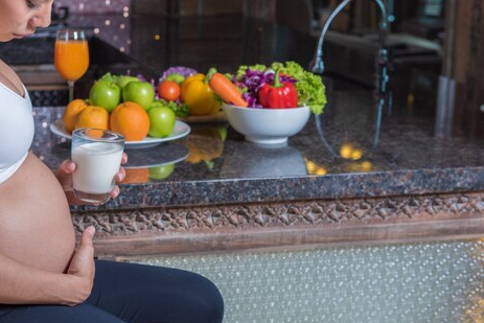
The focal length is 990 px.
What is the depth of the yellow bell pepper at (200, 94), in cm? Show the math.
Endpoints: (188, 77), (209, 115)
Real span ≈ 11.5 cm
Span in pixels = sqrt((209 - 188)^2 + (115 - 77)^2) = 43 px
Depth = focal length * real span / span in pixels = 990 * 11.5 / 43 = 264.8 cm
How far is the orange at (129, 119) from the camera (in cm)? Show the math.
Endpoints: (109, 121), (150, 121)
Real span ≈ 9.5 cm
Span in pixels = 150 - 109 = 41 px
Depth = focal length * real span / span in pixels = 990 * 9.5 / 41 = 229.4 cm
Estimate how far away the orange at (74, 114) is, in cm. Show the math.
Endpoints: (83, 99), (66, 130)
Real span ≈ 8.6 cm
Span in pixels = sqrt((83 - 66)^2 + (130 - 99)^2) = 35 px
Depth = focal length * real span / span in pixels = 990 * 8.6 / 35 = 243.3 cm
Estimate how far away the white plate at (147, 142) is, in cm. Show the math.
Endpoints: (50, 131), (191, 131)
Real span ≈ 33.4 cm
Span in pixels = 191 - 50 = 141 px
Depth = focal length * real span / span in pixels = 990 * 33.4 / 141 = 234.5 cm
